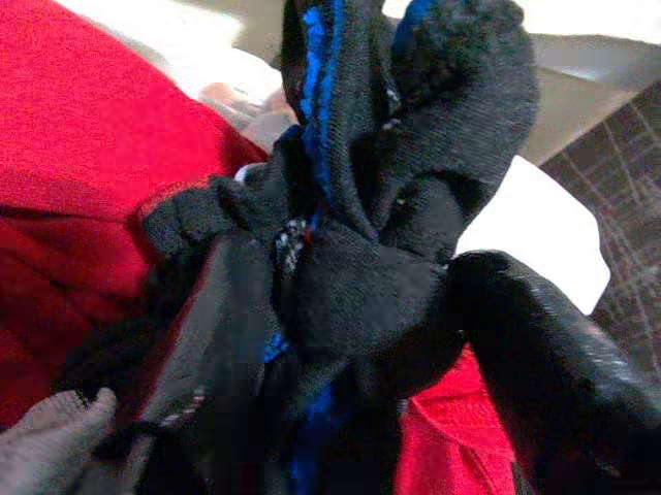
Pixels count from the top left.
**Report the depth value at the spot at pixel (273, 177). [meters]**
The z-distance from the camera to the spot at pixel (273, 177) is 0.10 meters.

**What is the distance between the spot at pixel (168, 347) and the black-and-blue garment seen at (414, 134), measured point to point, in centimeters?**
The vector from the spot at pixel (168, 347) to the black-and-blue garment seen at (414, 134) has a length of 6 centimeters.

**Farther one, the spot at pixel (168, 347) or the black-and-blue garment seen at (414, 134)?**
Checking the spot at pixel (168, 347) against the black-and-blue garment seen at (414, 134), the farther from the camera turns out to be the black-and-blue garment seen at (414, 134).

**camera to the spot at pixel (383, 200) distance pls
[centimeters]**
Along the camera's viewing axis, the spot at pixel (383, 200) is 9 centimeters out.

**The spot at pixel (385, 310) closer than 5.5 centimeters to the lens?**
nope

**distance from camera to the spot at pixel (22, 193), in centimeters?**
The distance from the camera to the spot at pixel (22, 193) is 10 centimeters.

